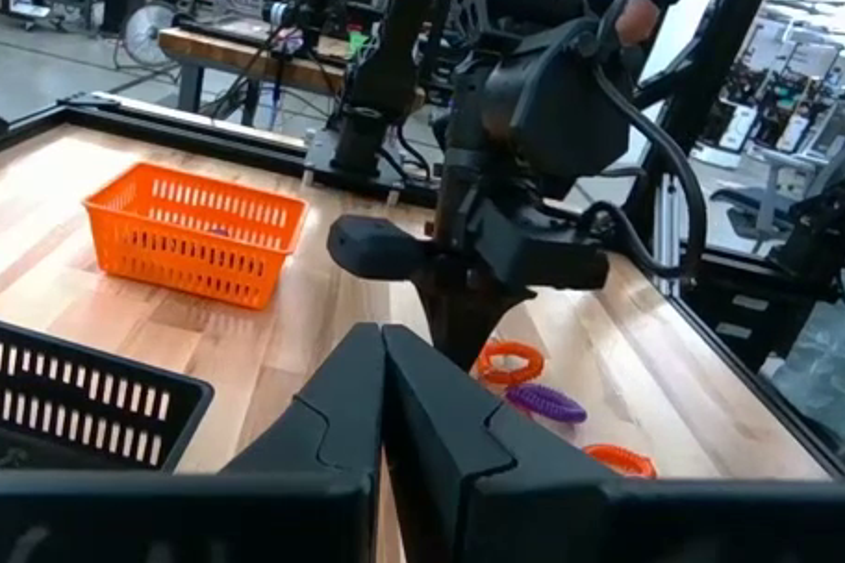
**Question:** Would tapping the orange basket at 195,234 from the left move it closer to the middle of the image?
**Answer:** yes

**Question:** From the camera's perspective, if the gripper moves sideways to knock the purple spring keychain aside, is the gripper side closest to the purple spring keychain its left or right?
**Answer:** right

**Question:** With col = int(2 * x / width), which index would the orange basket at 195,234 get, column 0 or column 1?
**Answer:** column 0

